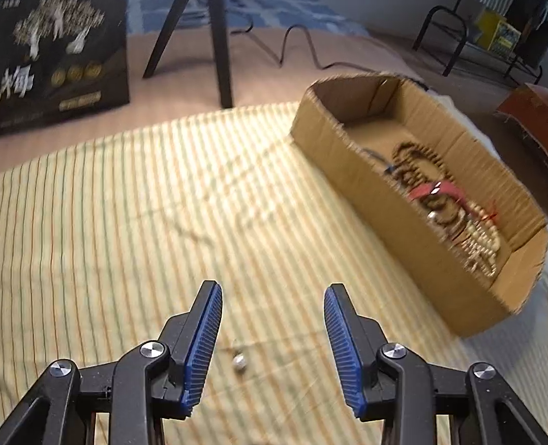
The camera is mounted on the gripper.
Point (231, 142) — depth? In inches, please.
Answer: Approximately 11.5 in.
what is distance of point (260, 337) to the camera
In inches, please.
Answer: About 7.6 in.
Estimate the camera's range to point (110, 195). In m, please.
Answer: Its depth is about 0.230 m.
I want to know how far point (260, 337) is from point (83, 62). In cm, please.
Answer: Just about 30.0 cm.
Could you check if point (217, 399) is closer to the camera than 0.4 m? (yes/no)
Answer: yes
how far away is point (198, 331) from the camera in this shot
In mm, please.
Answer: That's 89 mm.
